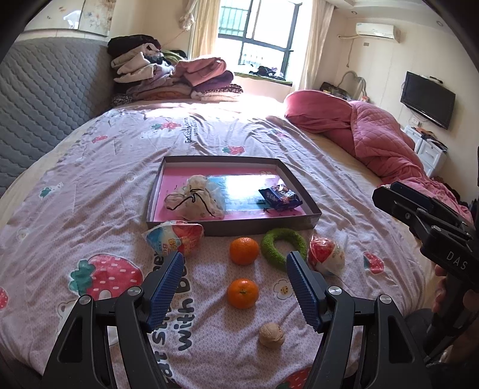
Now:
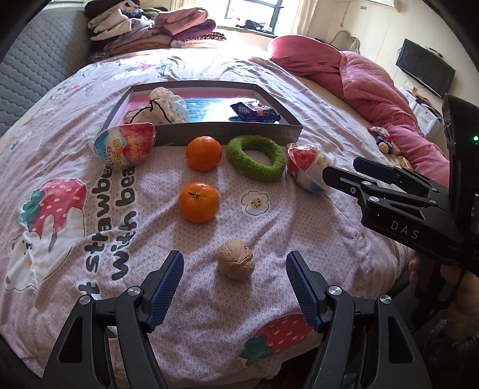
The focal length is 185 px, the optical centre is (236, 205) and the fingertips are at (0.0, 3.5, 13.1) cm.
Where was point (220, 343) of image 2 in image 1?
[259, 387]
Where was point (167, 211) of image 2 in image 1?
[218, 300]
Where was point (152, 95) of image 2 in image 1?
[192, 183]
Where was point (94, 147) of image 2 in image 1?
[147, 238]
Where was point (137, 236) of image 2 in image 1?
[197, 320]
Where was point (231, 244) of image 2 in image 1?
[270, 327]
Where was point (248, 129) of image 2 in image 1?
[277, 222]
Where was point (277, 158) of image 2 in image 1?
[301, 250]
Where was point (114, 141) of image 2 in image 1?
[170, 240]
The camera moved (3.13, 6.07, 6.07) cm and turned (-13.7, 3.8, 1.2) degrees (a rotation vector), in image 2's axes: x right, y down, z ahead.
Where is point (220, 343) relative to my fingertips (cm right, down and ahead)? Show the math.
Same point in image 1: (259, 387)
Lens distortion: too large to triangulate
Depth ≈ 11.2 cm
Right of the camera ≈ -1.2 cm
Down from the camera ≈ 10.5 cm
From the fingertips = (right, down, depth) − fingertips = (-1.2, 10.5, 11.2) − (0.0, 3.5, 13.1) = (-1.2, 7.0, -1.9) cm
Would the fingertips close on that exact spot? no
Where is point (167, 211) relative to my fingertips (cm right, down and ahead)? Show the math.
Same point in image 1: (218, 300)
Lens distortion: noticeable, but triangulation still works here
With the camera's turn undone = (218, 300) rotated by (13.7, -3.8, -1.2) degrees = (209, 250)
Parallax in x = 209 − 167 = 42 px
Pixels from centre = 209 − 236 = -27 px
Depth = (focal length × move right − pixels from centre × move ahead) / parallax = (185 × 3.13 − (-27) × 6.07) / 42 = (579.05 − (-163.89)) / 42 = 742.94 / 42 = 17.7 cm
Right of the camera ≈ -7.0 cm
Down from the camera ≈ 0.6 cm
From the fingertips = (right, down, depth) − fingertips = (-7.0, 0.6, 17.7) − (0.0, 3.5, 13.1) = (-7.0, -2.9, 4.6) cm
Would the fingertips close on that exact spot? no
